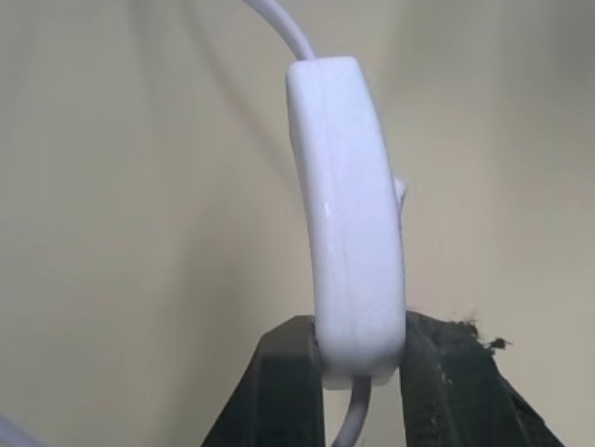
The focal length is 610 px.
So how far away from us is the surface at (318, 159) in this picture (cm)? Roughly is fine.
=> 9
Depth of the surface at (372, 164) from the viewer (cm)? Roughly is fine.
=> 9
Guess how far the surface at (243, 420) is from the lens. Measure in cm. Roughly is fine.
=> 7
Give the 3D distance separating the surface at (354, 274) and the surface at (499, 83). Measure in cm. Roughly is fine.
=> 16
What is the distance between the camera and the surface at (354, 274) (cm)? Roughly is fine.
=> 8
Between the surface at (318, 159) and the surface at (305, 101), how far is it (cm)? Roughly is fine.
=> 1
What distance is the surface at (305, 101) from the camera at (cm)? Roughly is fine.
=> 9
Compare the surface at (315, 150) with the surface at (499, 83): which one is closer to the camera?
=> surface at (315, 150)
